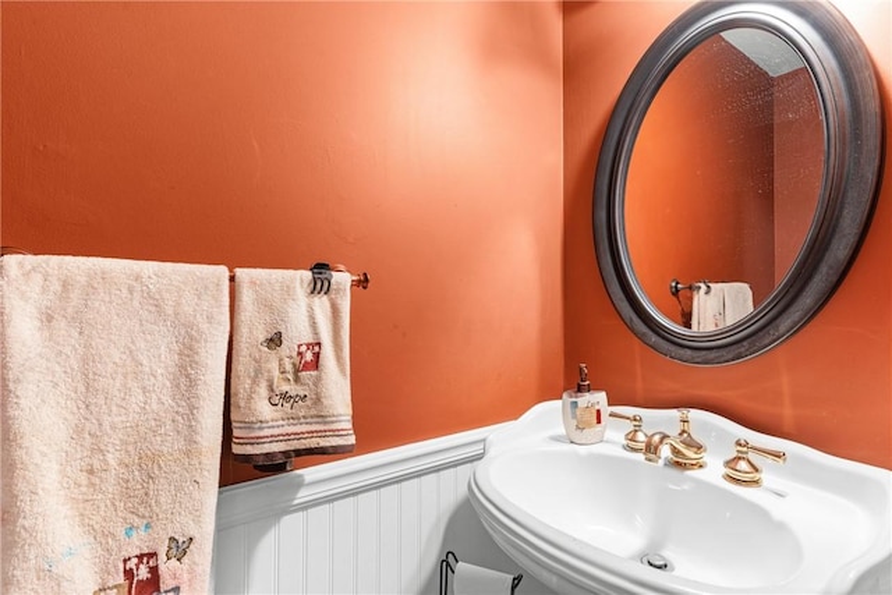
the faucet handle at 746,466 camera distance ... 1.070 m
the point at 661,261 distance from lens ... 1.336 m
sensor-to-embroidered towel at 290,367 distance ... 1.018 m
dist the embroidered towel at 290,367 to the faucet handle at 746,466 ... 0.878 m
